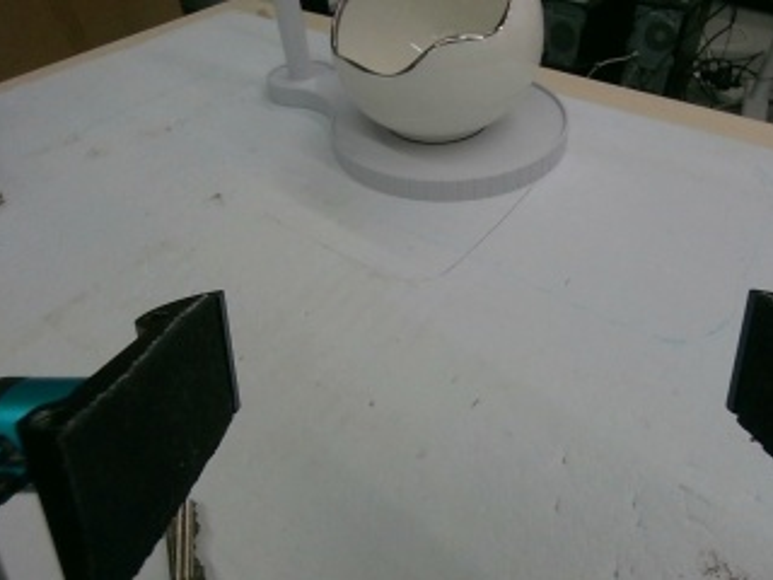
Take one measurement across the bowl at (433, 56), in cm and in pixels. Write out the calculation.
Actual span ≈ 11.8 cm
Opposite edges: (339, 71), (535, 71)
Apparent span = 535 - 339 = 196 px
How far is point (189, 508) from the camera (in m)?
0.191
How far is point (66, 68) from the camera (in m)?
0.506
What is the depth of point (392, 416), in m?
0.221
